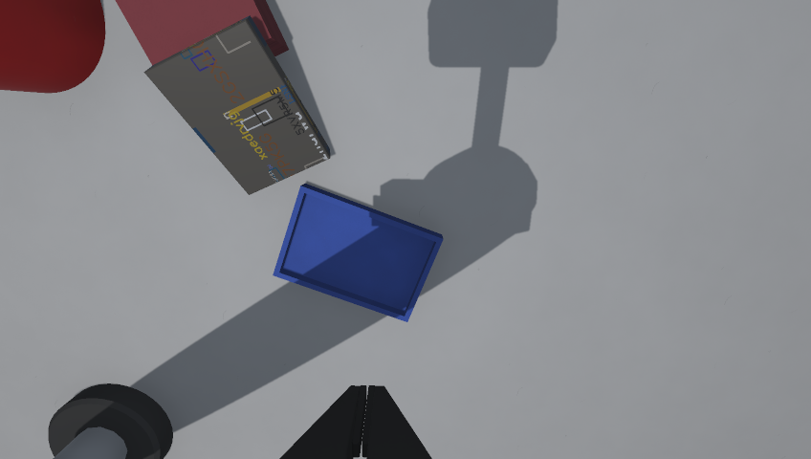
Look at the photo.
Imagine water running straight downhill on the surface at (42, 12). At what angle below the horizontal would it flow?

about 89°

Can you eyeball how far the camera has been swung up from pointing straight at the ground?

about 15°

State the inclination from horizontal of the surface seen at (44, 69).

about 89°

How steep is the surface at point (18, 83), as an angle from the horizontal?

about 89°

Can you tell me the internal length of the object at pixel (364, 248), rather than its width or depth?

about 0.097 meters

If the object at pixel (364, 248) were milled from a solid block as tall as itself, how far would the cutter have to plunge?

about 0.008 meters

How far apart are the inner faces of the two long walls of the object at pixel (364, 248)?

about 0.062 meters

